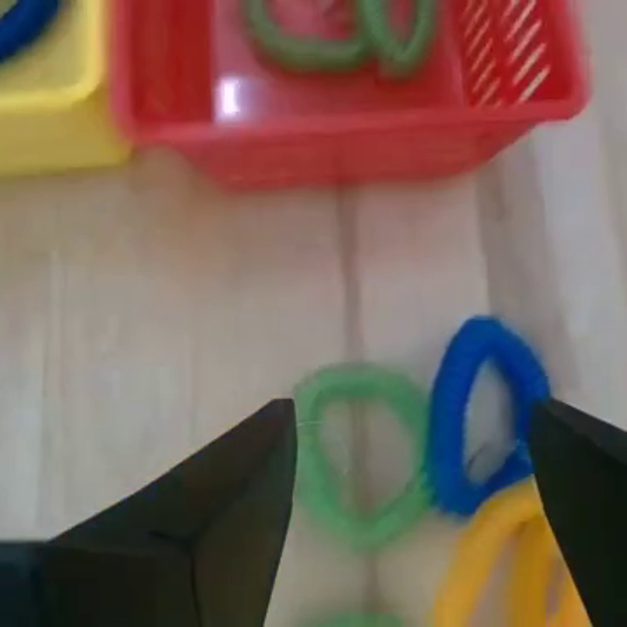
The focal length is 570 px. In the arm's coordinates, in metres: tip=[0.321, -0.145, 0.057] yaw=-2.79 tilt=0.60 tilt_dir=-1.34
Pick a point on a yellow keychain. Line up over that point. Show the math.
Yellow keychain: pixel (521, 568)
Going straight down, the gripper lands at: (370, 434)
Gap right in the picture ≈ 0.042 m
Gap up in the picture ≈ -0.039 m
Picture right, in the arm's axes = (cos(yaw), sin(yaw)) = (cos(-2.79), sin(-2.79)) = (-0.939, -0.344)
Picture up, in the arm's axes = (-sin(yaw), cos(yaw)) = (0.344, -0.939)
Move = gap right * picture right + gap up * picture up = 0.042 * (-0.939, -0.344) + (-0.039) * (0.344, -0.939) = (-0.053, 0.022) m
Goal = tip + move = (0.321, -0.145) + (-0.053, 0.022) = (0.268, -0.123) m
Length of the move = sqrt((-0.053)^2 + 0.022^2) = 0.057 m
Lined up before the move (within 0.02 m)? 0.057 >= 0.02, so no
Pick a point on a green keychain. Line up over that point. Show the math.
Green keychain: pixel (359, 457)
Going straight down, the gripper lands at: (370, 434)
Gap right in the picture ≈ -0.004 m
Gap up in the picture ≈ -0.007 m
Picture right, in the arm's axes = (cos(yaw), sin(yaw)) = (cos(-2.79), sin(-2.79)) = (-0.939, -0.344)
Picture up, in the arm's axes = (-sin(yaw), cos(yaw)) = (0.344, -0.939)
Move = gap right * picture right + gap up * picture up = -0.004 * (-0.939, -0.344) + (-0.007) * (0.344, -0.939) = (0.001, 0.008) m
Goal = tip + move = (0.321, -0.145) + (0.001, 0.008) = (0.322, -0.137) m
Length of the move = sqrt(0.001^2 + 0.008^2) = 0.008 m
Lined up before the move (within 0.02 m)? 0.008 < 0.02, so yes
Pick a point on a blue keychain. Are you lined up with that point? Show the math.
Blue keychain: pixel (478, 410)
Going straight down, the gripper lands at: (370, 434)
Gap right in the picture ≈ 0.035 m
Gap up in the picture ≈ 0.008 m
Picture right, in the arm's axes = (cos(yaw), sin(yaw)) = (cos(-2.79), sin(-2.79)) = (-0.939, -0.344)
Picture up, in the arm's axes = (-sin(yaw), cos(yaw)) = (0.344, -0.939)
Move = gap right * picture right + gap up * picture up = 0.035 * (-0.939, -0.344) + 0.008 * (0.344, -0.939) = (-0.030, -0.020) m
Goal = tip + move = (0.321, -0.145) + (-0.030, -0.020) = (0.291, -0.165) m
Length of the move = sqrt((-0.030)^2 + (-0.020)^2) = 0.036 m
Lined up (within 0.02 m)? 0.036 >= 0.02, so no
